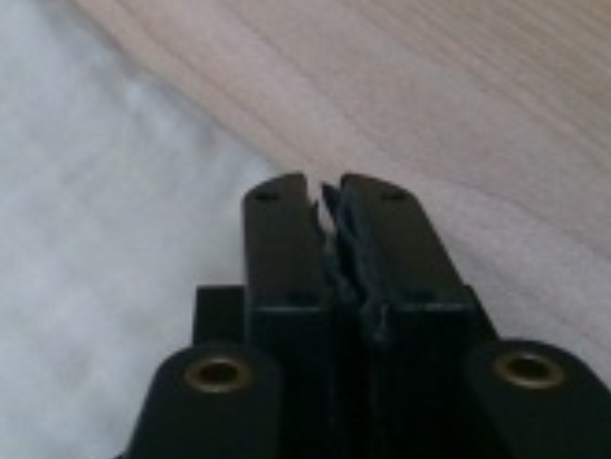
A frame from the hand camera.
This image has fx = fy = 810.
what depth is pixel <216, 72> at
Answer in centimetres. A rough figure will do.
13 cm
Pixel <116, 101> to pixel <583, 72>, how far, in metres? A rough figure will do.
0.07 m
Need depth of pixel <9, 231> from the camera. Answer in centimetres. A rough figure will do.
12 cm
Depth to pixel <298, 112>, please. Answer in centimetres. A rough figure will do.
13 cm
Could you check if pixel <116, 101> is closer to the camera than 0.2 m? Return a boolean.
true
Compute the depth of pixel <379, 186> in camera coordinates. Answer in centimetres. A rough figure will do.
10 cm
